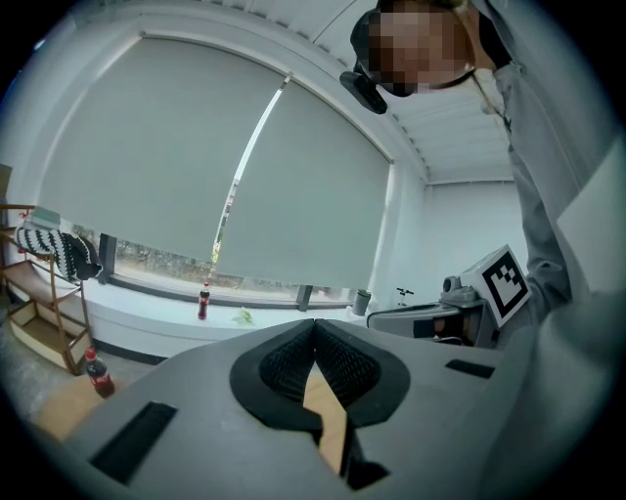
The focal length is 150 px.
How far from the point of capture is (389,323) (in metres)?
0.140

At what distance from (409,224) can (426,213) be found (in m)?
0.870

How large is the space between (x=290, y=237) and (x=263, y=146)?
2.562 feet

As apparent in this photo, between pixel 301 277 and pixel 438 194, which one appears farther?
pixel 438 194

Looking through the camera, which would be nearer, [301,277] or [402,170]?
[301,277]

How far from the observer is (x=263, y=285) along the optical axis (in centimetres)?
132.0

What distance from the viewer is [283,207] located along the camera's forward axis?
45.88 inches

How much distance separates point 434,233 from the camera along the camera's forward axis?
2.340m

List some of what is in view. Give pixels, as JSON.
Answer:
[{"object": "wooden shelf", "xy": [44, 313]}]

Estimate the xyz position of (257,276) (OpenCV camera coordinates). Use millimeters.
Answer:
(-432, 230, 1110)

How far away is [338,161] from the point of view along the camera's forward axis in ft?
4.705

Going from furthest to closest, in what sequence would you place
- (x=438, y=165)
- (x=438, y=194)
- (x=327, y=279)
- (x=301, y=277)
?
(x=438, y=194), (x=438, y=165), (x=327, y=279), (x=301, y=277)

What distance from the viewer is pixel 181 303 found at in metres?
0.833

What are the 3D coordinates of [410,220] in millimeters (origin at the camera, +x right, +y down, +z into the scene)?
(1585, -449, 2127)

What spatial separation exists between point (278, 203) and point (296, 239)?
34.2cm

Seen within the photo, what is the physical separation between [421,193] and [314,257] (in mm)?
2546

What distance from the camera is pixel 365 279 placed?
74.87 inches

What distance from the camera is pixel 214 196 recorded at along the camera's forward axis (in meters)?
0.875
